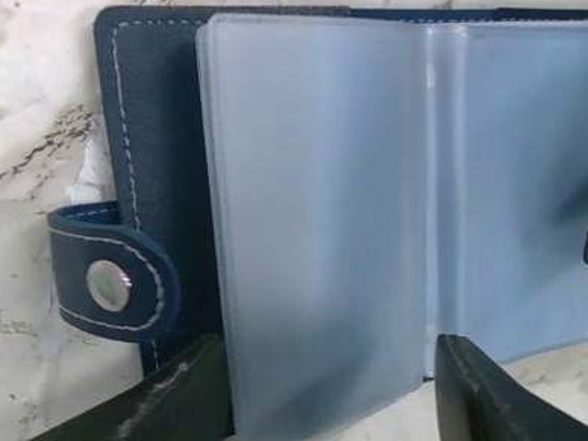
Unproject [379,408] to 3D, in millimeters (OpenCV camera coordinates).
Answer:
(23, 50, 172)

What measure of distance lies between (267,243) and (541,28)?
0.332 ft

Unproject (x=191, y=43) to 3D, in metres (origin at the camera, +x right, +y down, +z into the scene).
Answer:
(-0.022, -0.038, 0.149)

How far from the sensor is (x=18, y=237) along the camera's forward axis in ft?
0.491

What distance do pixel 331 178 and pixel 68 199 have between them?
2.30 inches

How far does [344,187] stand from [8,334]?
3.23 inches

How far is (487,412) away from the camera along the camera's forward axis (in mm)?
94

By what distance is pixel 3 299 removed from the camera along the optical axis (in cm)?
15.0

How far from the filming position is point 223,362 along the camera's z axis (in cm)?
14.2

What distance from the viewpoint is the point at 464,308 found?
0.583 feet

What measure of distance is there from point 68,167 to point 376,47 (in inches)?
2.91

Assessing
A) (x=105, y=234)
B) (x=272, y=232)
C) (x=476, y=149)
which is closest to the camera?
(x=105, y=234)

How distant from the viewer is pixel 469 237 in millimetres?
175

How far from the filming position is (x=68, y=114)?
15.0 centimetres

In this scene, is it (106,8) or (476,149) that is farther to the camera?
(476,149)

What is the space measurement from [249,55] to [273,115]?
13mm

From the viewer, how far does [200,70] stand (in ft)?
0.454

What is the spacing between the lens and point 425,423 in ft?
0.634

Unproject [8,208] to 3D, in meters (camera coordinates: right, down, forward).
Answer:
(-0.061, -0.002, 0.148)

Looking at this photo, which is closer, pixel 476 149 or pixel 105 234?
pixel 105 234

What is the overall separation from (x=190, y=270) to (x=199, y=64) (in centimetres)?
4.5

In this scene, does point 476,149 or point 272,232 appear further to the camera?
point 476,149

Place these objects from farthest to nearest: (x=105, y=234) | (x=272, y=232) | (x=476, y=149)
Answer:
(x=476, y=149)
(x=272, y=232)
(x=105, y=234)
